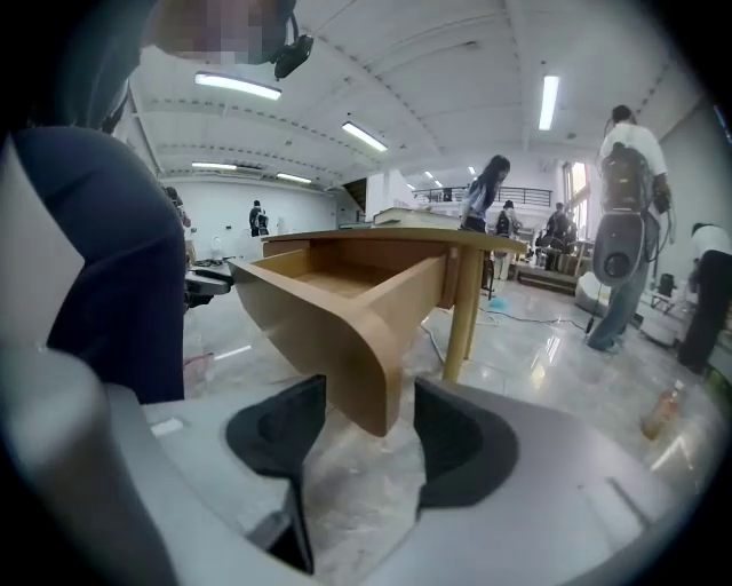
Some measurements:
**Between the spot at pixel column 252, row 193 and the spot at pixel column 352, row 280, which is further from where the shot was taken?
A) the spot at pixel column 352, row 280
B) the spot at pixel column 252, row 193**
B

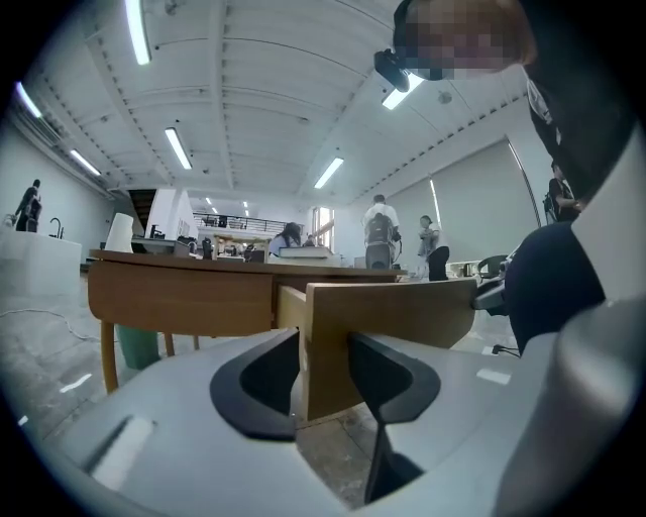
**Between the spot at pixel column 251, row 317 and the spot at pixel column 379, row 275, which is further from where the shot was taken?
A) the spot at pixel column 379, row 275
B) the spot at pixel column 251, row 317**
A

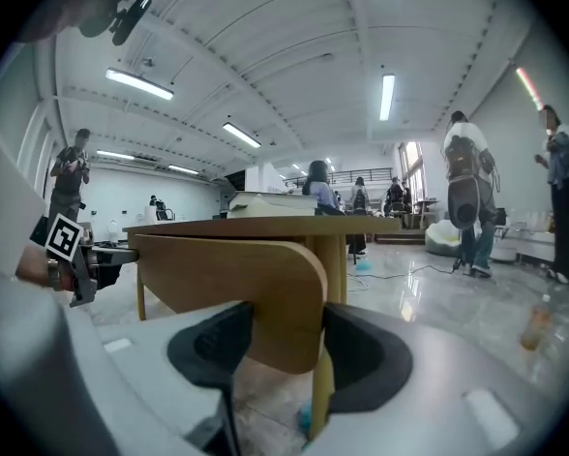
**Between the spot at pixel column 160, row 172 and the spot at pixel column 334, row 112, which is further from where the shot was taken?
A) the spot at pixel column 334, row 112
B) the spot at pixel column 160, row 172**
B

